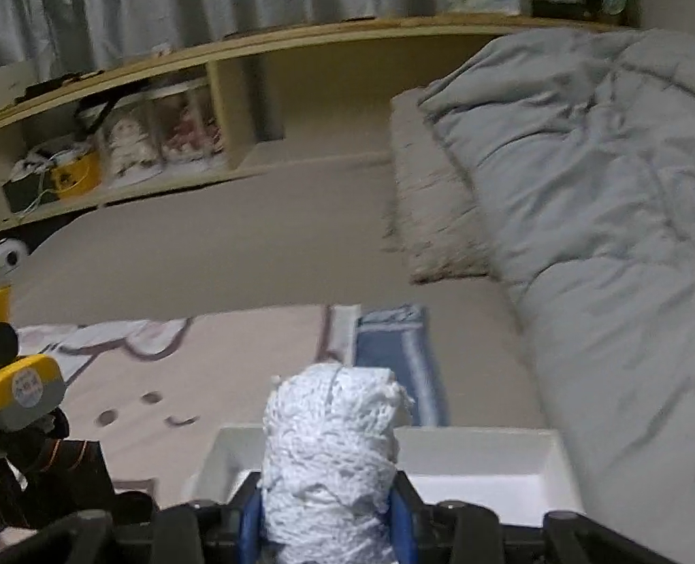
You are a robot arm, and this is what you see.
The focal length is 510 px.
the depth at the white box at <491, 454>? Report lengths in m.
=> 0.376 m
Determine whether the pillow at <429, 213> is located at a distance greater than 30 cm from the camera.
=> yes
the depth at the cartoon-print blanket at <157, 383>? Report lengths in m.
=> 0.524 m
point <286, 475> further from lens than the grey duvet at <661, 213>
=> no
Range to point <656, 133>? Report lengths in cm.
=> 51.3 cm
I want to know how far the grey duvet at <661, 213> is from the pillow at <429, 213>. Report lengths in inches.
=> 12.8 in
